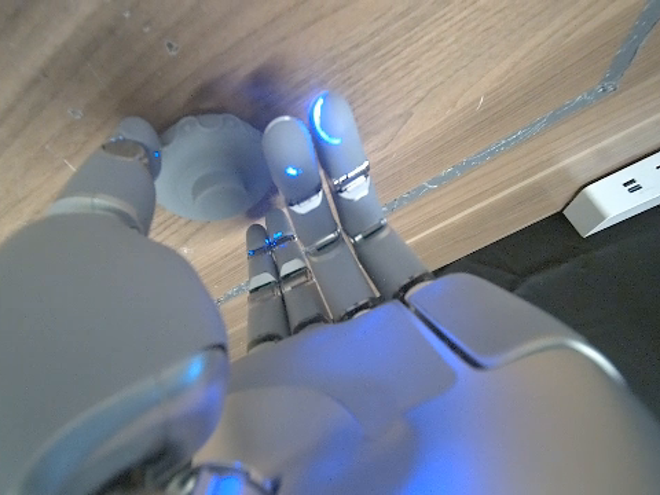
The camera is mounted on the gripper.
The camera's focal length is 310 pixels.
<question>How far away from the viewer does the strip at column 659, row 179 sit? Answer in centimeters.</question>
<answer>38.9 centimeters or so.</answer>
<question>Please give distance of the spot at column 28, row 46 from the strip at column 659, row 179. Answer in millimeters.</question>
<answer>Around 555 millimeters, point to point.</answer>
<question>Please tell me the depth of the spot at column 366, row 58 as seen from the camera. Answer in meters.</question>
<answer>It's roughly 0.143 meters from the lens.</answer>
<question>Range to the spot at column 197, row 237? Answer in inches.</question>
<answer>Roughly 7.9 inches.</answer>
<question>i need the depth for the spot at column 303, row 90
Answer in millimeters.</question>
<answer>Roughly 143 millimeters.</answer>
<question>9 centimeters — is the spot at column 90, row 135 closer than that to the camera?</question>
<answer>No</answer>
